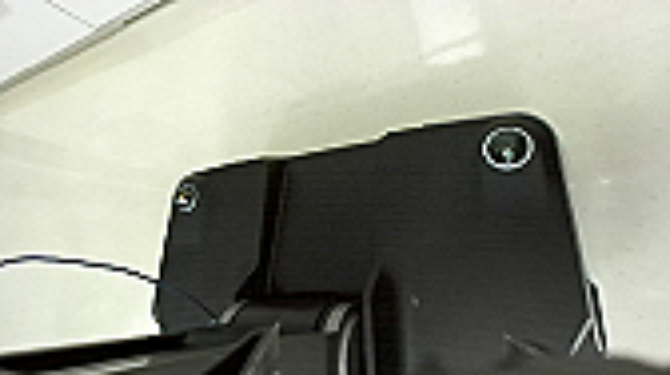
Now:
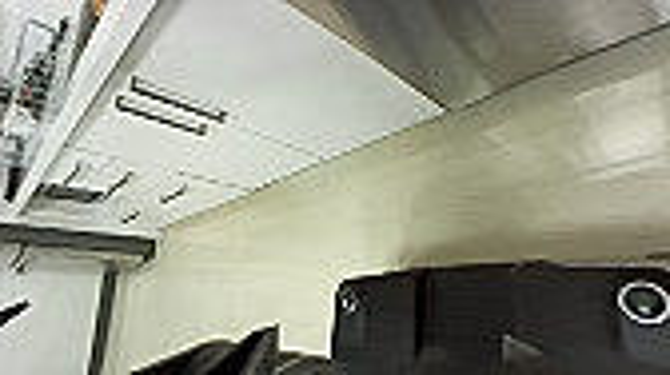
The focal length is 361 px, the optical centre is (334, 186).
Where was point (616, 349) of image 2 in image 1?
[476, 202]
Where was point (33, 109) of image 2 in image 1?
out of view
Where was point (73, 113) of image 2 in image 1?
out of view
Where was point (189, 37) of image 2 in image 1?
out of view
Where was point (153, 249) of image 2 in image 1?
out of view
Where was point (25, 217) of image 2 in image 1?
out of view
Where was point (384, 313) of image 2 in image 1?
[229, 207]
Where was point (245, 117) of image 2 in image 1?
out of view
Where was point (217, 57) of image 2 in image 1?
out of view
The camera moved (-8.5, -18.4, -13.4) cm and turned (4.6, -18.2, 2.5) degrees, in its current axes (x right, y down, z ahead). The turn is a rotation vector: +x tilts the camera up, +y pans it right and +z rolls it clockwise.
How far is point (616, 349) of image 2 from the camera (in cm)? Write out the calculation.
In image 1: (476, 202)
Lens distortion: small
Corrected for the turn = (476, 202) rotated by (-4.6, 18.2, -2.5) degrees = (637, 227)
Parallax in y = 227 - 349 = -122 px
Pixels from centre = 227 - 186 = 41 px
Depth = (focal length * move down - pixels from centre * move ahead) / parallax = (361 * (-18.4) - 41 * (-13.4)) / (-122) = (-6642.4 - (-549.4)) / (-122) = -6093 / (-122) = 49.9 cm
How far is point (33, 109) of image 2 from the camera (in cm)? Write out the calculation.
In image 1: out of view, so can't triangulate
Depth: about 138.0 cm
